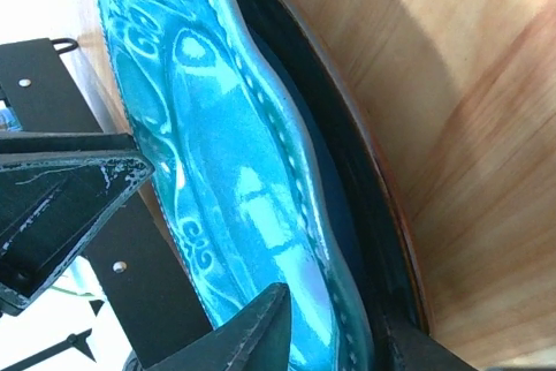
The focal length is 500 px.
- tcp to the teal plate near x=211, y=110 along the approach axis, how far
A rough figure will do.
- Something like 7 cm.
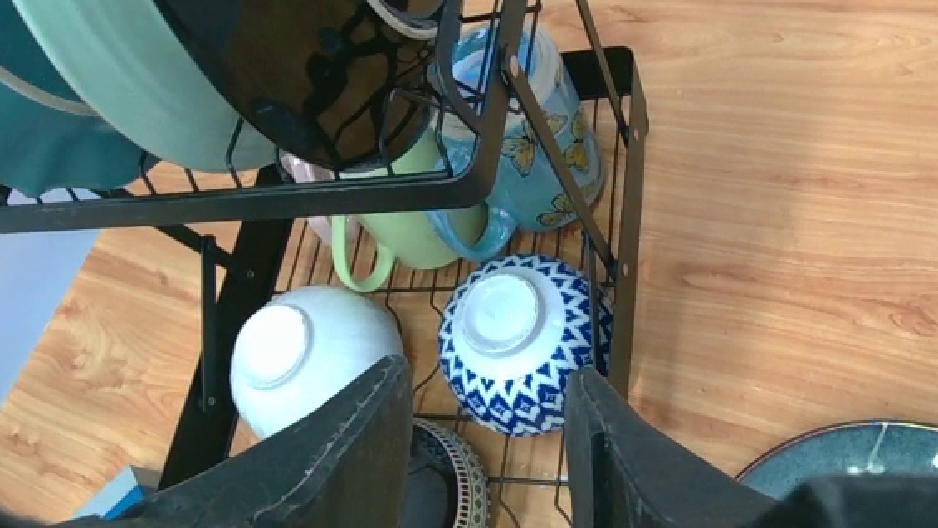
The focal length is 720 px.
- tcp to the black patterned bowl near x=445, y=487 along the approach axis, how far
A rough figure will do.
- Something like 9 cm.
